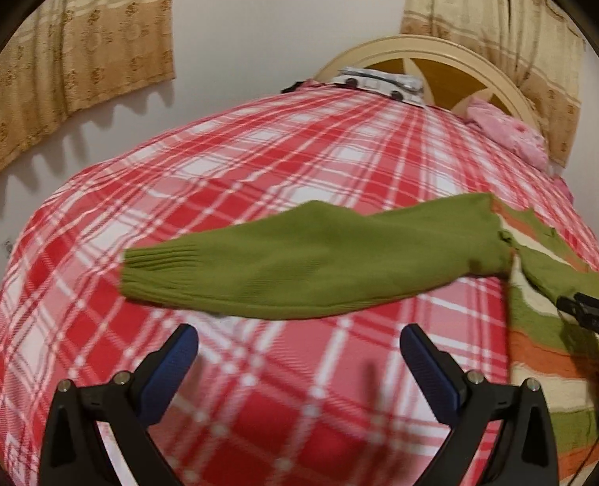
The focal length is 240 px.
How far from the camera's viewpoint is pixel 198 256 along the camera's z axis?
6.93 inches

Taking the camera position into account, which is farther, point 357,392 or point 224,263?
point 224,263

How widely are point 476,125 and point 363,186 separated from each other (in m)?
1.261

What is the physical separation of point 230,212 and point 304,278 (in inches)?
4.44

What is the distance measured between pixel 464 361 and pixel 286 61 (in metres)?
2.163

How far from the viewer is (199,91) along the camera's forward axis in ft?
4.147

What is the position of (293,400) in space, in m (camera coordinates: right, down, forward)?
(-0.003, 0.089, 0.115)

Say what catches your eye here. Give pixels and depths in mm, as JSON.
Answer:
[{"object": "plaid bed", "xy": [264, 165], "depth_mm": 320}]

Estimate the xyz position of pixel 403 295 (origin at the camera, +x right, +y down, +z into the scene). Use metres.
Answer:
(0.080, 0.039, 0.170)

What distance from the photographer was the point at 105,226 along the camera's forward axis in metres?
0.208

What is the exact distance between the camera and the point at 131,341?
0.130 meters

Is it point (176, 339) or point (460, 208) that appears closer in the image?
point (176, 339)

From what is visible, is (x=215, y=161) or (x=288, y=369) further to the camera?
(x=215, y=161)

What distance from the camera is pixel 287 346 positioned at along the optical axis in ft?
0.459

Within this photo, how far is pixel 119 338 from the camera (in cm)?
12.9

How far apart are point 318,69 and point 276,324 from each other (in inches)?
77.59

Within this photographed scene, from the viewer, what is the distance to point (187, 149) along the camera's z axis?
0.360m

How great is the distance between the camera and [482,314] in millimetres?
163
